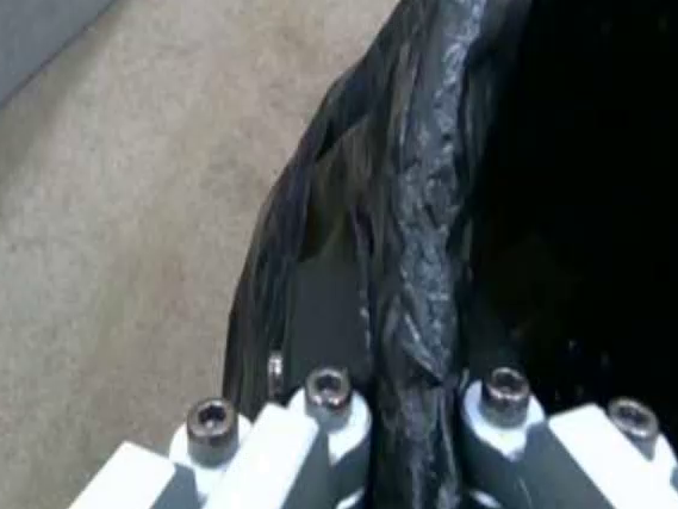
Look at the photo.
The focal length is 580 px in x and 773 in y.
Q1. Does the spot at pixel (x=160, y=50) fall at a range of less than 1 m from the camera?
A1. Yes

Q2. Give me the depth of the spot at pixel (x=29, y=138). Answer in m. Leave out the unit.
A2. 0.542

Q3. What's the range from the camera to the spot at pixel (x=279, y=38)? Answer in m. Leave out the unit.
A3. 0.640

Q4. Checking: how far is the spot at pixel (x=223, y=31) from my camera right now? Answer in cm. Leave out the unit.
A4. 63.6

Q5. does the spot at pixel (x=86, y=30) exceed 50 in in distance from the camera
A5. No

